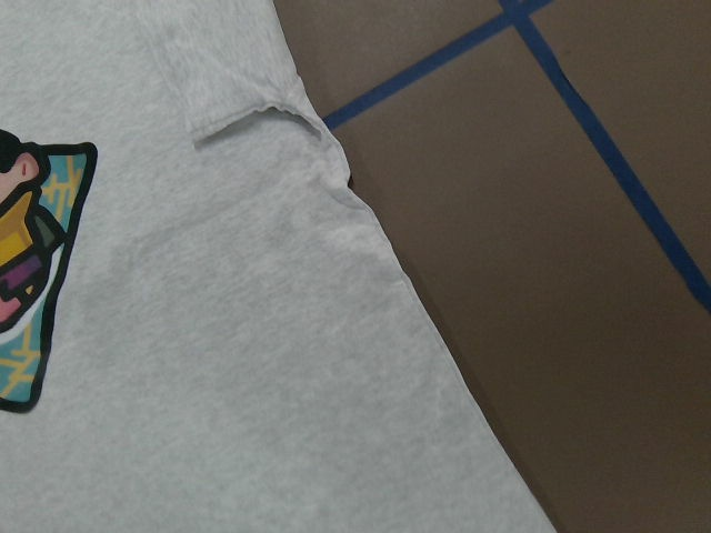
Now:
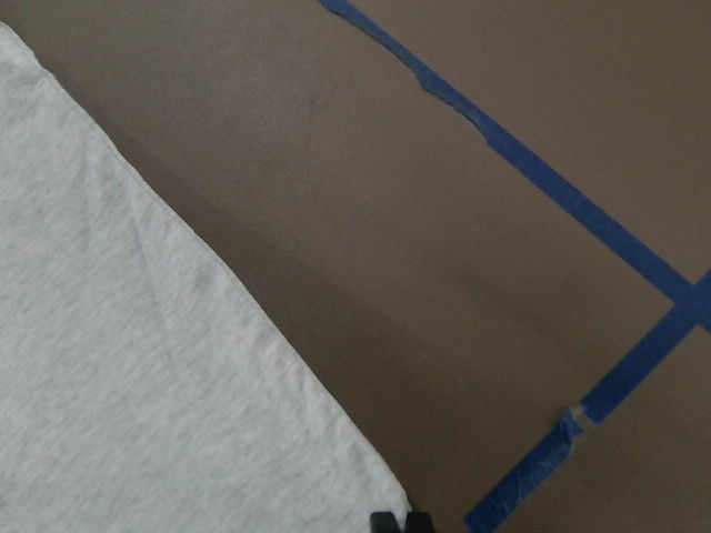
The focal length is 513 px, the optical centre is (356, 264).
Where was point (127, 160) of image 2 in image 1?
[471, 389]
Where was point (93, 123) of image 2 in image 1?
[444, 342]
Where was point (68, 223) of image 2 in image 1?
[411, 430]
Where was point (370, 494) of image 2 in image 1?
out of view
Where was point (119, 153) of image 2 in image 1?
[465, 380]
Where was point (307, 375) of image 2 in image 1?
out of view
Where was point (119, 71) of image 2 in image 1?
[473, 297]
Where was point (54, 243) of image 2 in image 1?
[397, 444]
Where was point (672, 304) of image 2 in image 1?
out of view
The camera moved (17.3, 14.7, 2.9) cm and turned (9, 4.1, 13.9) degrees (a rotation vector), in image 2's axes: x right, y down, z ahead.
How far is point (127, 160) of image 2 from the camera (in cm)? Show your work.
In image 1: (471, 389)
Lens distortion: small
Corrected for the turn = (471, 389) rotated by (-9, -4.1, -13.9) degrees = (475, 446)
Parallax in x = 475 − 127 = 348 px
Pixels from centre = 475 − 356 = 119 px
Depth = (focal length × move right − pixels from centre × move ahead) / parallax = (513 × 17.3 − 119 × 2.9) / 348 = (8874.9 − 345.1) / 348 = 8529.8 / 348 = 24.5 cm
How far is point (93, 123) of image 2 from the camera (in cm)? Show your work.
In image 1: (444, 342)
Lens distortion: small
Corrected for the turn = (444, 342) rotated by (-9, -4.1, -13.9) degrees = (436, 405)
Parallax in x = 436 − 93 = 343 px
Pixels from centre = 436 − 356 = 80 px
Depth = (focal length × move right − pixels from centre × move ahead) / parallax = (513 × 17.3 − 80 × 2.9) / 343 = (8874.9 − 232) / 343 = 8642.9 / 343 = 25.2 cm
